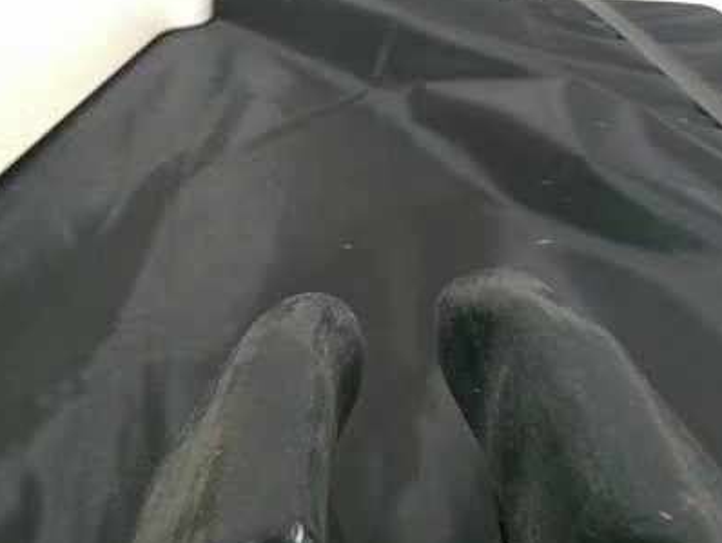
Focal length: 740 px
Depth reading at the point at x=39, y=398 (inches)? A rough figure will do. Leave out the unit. 6
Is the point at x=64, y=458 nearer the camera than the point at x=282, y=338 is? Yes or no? no
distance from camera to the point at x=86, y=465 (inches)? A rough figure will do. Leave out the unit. 6
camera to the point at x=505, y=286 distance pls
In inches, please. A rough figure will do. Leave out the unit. 3
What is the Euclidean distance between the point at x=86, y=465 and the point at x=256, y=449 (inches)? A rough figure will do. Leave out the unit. 4
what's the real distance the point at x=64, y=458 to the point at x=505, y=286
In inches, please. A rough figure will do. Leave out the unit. 4
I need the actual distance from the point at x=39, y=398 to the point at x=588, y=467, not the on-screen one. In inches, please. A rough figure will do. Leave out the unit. 5
